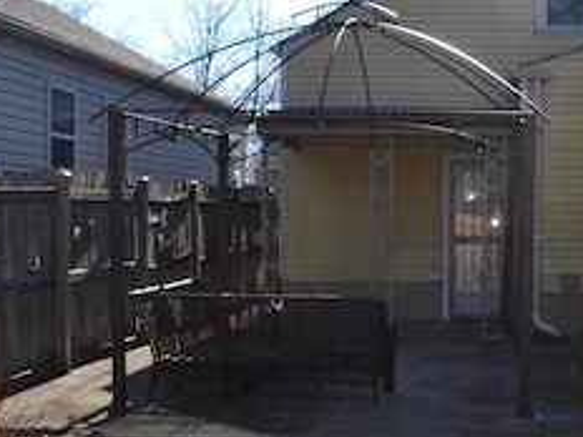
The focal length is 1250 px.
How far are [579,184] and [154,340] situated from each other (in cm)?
663

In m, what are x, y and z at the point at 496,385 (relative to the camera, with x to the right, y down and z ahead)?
(1.86, 1.53, 11.25)

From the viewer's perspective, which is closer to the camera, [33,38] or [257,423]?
[257,423]

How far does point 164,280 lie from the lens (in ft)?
50.3

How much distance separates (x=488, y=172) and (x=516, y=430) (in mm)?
7215

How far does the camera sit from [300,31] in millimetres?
10996

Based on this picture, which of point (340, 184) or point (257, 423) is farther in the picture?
point (340, 184)

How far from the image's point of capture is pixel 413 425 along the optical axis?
9243 mm

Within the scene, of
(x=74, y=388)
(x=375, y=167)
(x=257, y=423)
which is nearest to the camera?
(x=257, y=423)

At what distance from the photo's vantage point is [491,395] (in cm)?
1066

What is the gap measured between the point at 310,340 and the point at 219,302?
794 millimetres

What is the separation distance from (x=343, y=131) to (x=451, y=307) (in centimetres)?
336

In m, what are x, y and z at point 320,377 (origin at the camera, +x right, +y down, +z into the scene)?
(0.24, 1.31, 10.32)

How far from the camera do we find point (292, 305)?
33.1 ft

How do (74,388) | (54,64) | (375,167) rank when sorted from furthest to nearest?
(54,64) → (375,167) → (74,388)

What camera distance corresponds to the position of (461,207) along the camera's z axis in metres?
16.0

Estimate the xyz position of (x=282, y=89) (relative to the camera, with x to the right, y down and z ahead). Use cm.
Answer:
(-9, -161, 1588)

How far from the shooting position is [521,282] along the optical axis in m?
9.70

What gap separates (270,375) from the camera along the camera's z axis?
10559mm

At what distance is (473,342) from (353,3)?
5.54 m

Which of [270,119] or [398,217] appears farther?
[398,217]

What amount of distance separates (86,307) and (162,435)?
170 inches

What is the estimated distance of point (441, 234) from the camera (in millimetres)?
15914
